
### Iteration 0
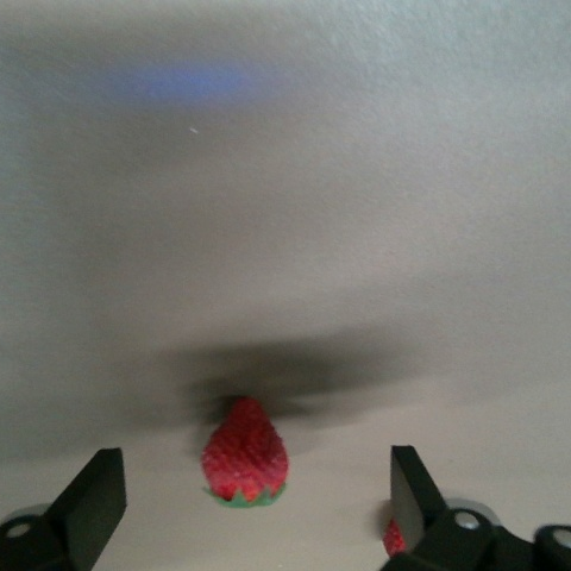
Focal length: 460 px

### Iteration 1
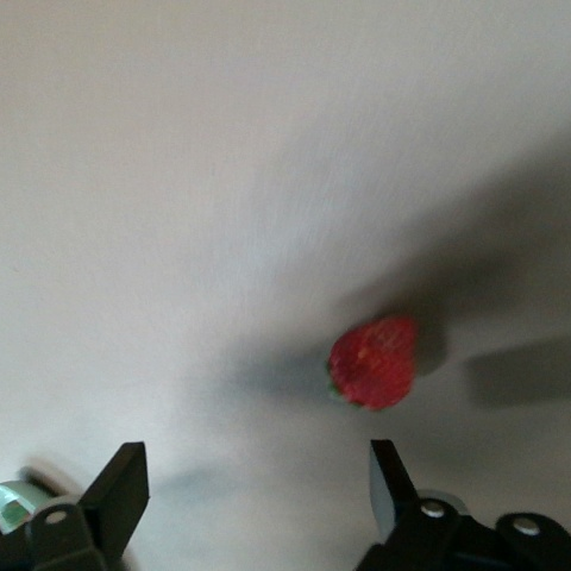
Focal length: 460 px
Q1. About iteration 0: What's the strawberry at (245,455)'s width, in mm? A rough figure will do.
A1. I'd put it at 32 millimetres.

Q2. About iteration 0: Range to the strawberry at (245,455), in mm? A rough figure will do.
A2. Depth: 160 millimetres.

